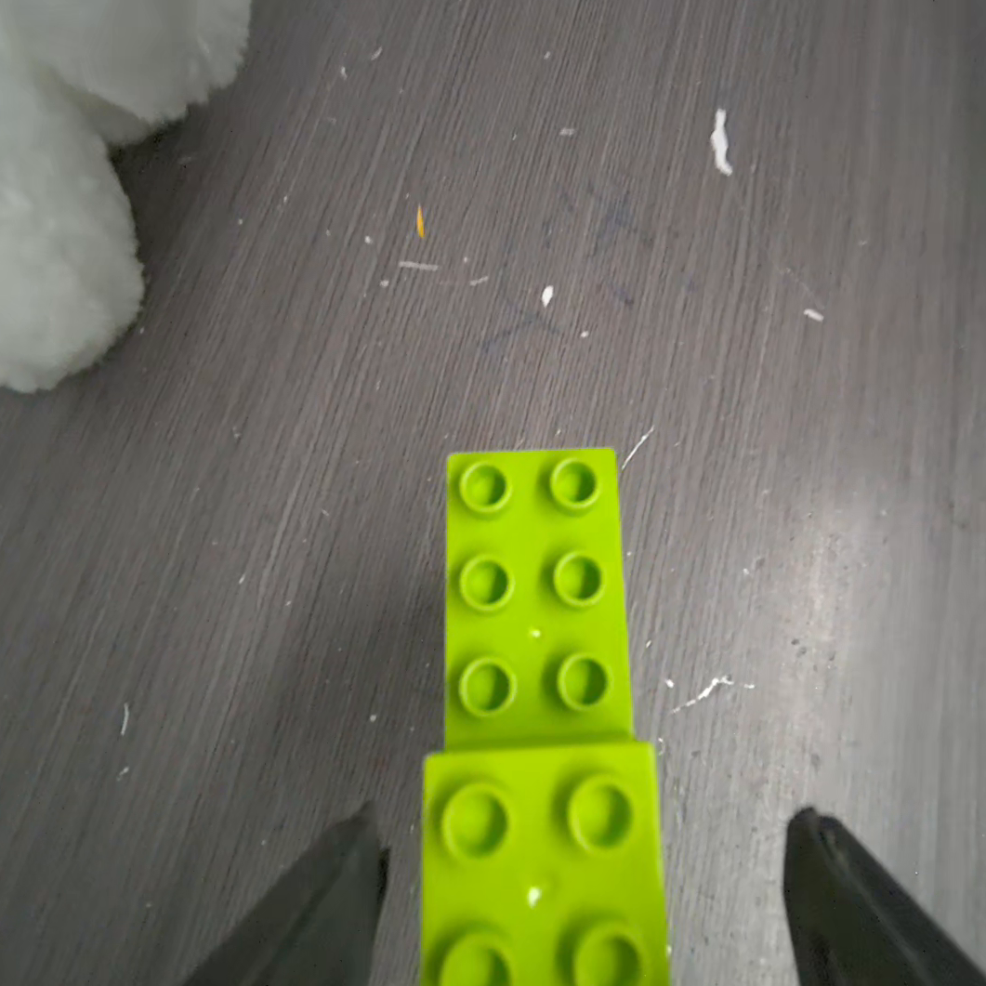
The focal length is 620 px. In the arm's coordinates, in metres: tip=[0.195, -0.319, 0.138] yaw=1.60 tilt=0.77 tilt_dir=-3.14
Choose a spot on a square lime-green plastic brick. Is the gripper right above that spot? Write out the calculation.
Square lime-green plastic brick: at (545, 890)
Spot straight below the gripper: (572, 857)
Error right in the picture ≈ -0.004 m
Error up in the picture ≈ -0.001 m
Picture right, in the arm's axes = (cos(yaw), sin(yaw)) = (cos(1.60), sin(1.60)) = (-0.029, 1.000)
Picture up, in the arm's axes = (-sin(yaw), cos(yaw)) = (-1.000, -0.029)
Move = error right × picture right + error up × picture up = -0.004 × (-0.029, 1.000) + (-0.001) × (-1.000, -0.029) = (0.001, -0.004) m
New position = tip + move = (0.195, -0.319) + (0.001, -0.004) = (0.196, -0.323) m
Length of the move = √(0.001² + (-0.004)²) = 0.004 m
Lined up (within 0.02 m)? 0.004 < 0.02, so yes
